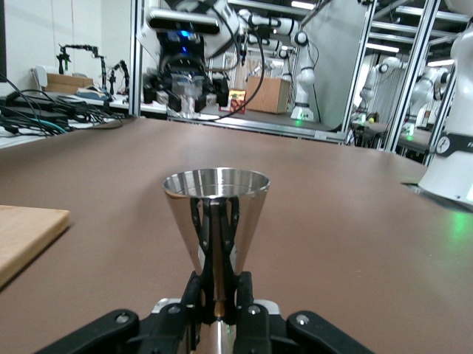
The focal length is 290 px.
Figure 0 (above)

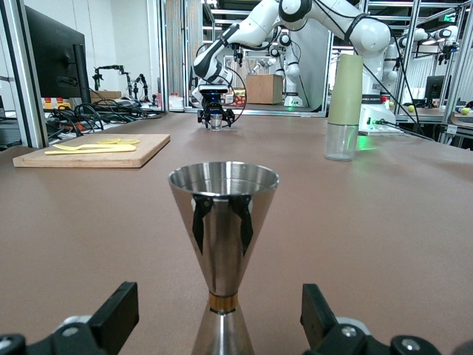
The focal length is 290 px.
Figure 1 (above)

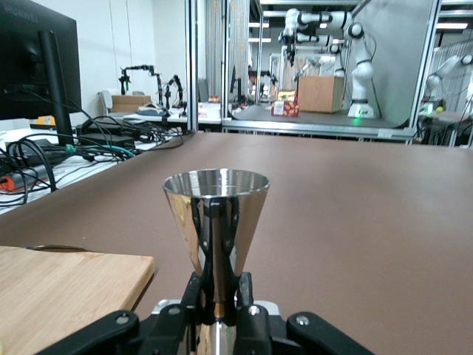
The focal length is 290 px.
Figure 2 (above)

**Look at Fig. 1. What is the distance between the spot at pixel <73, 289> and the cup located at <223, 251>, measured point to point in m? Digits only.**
0.166

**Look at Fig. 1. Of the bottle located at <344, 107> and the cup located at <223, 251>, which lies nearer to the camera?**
cup

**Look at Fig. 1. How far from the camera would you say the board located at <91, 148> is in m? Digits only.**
0.621

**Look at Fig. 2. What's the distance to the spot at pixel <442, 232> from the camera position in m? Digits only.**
0.432

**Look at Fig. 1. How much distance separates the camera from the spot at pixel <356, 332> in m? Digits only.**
0.102

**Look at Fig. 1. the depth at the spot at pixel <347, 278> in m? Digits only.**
0.243

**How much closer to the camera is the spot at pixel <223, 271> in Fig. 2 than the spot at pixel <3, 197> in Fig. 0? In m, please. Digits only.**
0.259

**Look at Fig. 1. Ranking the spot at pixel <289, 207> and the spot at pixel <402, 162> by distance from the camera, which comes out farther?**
spot at pixel <402, 162>

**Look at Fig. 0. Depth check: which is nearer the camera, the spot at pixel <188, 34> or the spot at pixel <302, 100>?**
spot at pixel <188, 34>

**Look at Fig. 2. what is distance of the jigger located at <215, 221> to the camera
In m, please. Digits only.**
0.107

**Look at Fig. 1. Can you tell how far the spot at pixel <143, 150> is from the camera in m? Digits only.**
0.641

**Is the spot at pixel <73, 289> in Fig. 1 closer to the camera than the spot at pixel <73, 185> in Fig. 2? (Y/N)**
Y

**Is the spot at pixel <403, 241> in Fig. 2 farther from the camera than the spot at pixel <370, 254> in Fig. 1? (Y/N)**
Y

